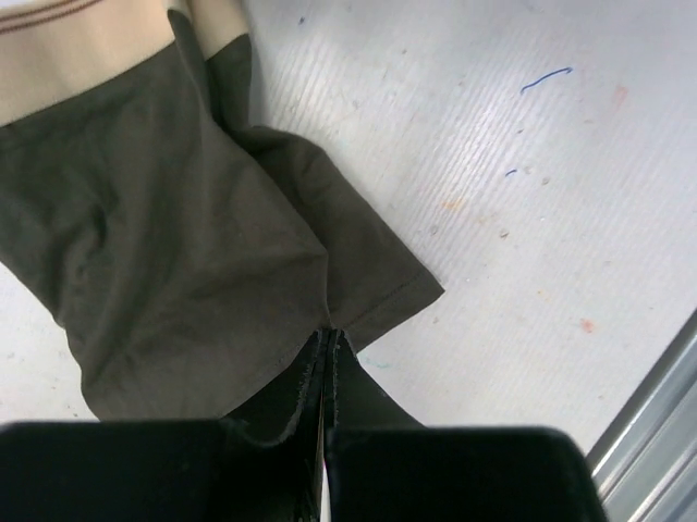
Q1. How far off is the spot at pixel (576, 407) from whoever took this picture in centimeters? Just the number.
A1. 24.6

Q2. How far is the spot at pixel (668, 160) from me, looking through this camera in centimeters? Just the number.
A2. 20.7

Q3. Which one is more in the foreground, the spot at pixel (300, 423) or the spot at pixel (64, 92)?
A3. spot at pixel (300, 423)

